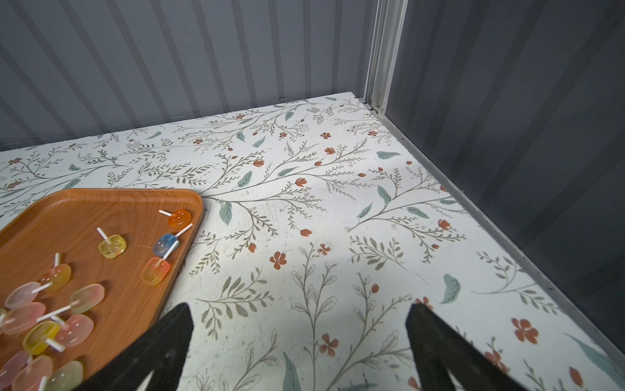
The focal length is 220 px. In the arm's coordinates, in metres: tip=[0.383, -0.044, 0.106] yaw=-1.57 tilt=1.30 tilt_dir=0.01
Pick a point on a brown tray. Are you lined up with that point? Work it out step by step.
Brown tray: at (55, 227)
Spot straight below the gripper: (308, 369)
Offset right in the picture ≈ -0.288 m
Offset up in the picture ≈ 0.121 m
Picture right, in the arm's axes = (cos(yaw), sin(yaw)) = (cos(-1.57), sin(-1.57)) = (0.001, -1.000)
Picture up, in the arm's axes = (-sin(yaw), cos(yaw)) = (1.000, 0.001)
Move = offset right × picture right + offset up × picture up = -0.288 × (0.001, -1.000) + 0.121 × (1.000, 0.001) = (0.121, 0.288) m
Goal = tip + move = (0.383, -0.044) + (0.121, 0.288) = (0.504, 0.244) m
Length of the move = √(0.121² + 0.288²) = 0.312 m
Lined up (within 0.02 m)? 0.312 ≥ 0.02, so no
